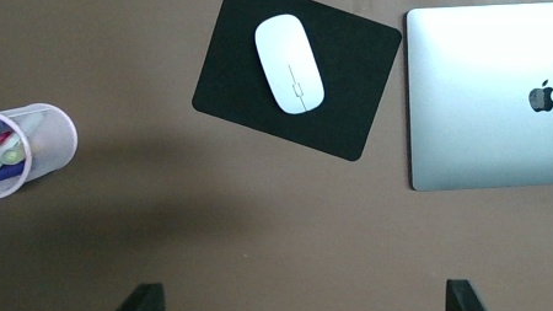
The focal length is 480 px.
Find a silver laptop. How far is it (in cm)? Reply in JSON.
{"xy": [543, 94], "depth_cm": 54.6}
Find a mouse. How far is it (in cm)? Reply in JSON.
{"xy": [286, 57], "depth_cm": 52.4}
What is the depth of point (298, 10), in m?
0.540
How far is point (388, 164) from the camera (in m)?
0.562
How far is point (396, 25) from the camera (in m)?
0.544
